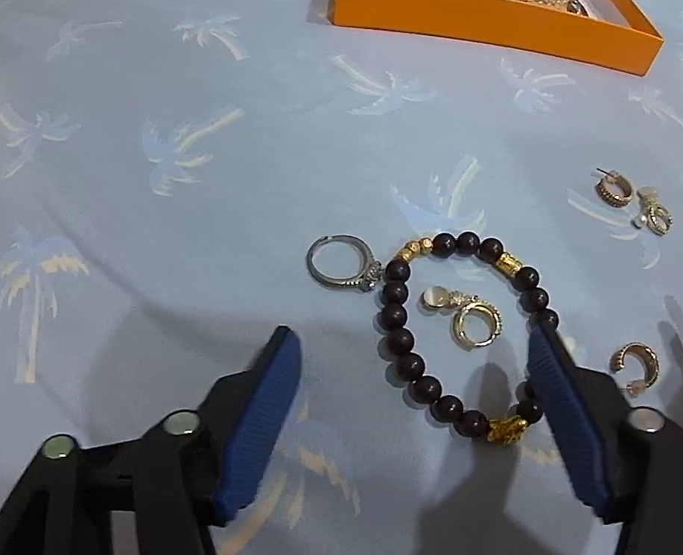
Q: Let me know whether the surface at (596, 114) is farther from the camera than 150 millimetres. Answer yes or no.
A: yes
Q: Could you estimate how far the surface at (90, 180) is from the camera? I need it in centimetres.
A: roughly 15.8 centimetres
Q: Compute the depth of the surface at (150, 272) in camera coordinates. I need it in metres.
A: roughly 0.141 metres
